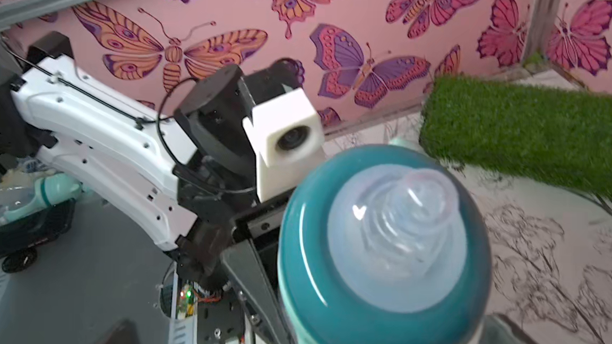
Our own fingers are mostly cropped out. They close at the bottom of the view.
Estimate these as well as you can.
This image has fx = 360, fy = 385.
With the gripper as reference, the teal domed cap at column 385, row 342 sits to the right.
